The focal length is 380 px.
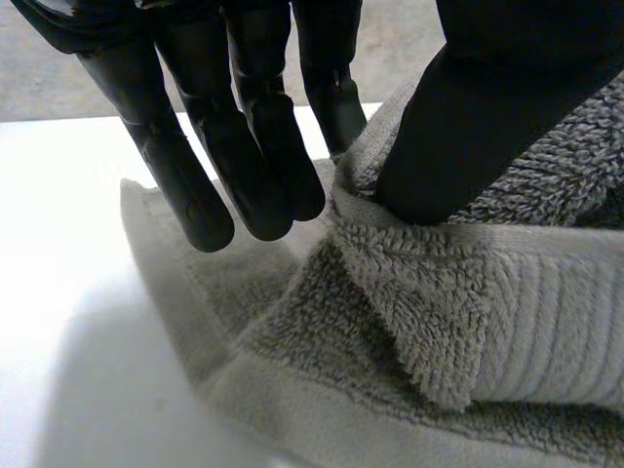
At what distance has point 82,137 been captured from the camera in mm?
439

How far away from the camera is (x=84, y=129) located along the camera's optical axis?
479 mm

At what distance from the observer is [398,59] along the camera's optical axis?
2.600 feet

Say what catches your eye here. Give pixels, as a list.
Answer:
- towel (468, 322)

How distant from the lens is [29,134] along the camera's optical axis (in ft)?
1.474

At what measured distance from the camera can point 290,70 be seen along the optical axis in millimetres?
699

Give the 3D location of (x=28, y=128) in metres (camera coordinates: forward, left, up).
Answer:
(0.476, 0.357, 0.137)

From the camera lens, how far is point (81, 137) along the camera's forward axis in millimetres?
439

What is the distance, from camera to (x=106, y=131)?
47.5 cm

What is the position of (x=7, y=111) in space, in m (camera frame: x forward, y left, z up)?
(0.540, 0.435, 0.179)

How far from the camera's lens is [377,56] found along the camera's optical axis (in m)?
0.767

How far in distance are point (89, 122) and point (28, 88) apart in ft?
0.362
